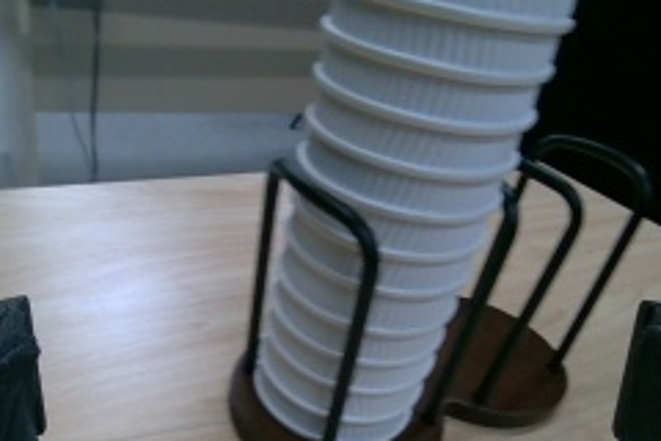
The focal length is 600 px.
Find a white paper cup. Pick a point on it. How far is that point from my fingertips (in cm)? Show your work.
Where the fingertips would meet: at (321, 345), depth ≈ 11.2 cm
White paper cup: at (464, 42), depth ≈ 17.2 cm
Ahead = object depth − fingertip depth = 17.2 − 11.2 = 6.0 cm
Right of the fingertips ≈ 4.7 cm
Down from the fingertips ≈ -8.4 cm
Distance = √(ahead² + right² + down²) = √(6.0² + 4.7² + (-8.4)²) = 11.3 cm
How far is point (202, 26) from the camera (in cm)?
149.8
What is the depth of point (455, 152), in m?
0.190
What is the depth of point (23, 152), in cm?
154.6
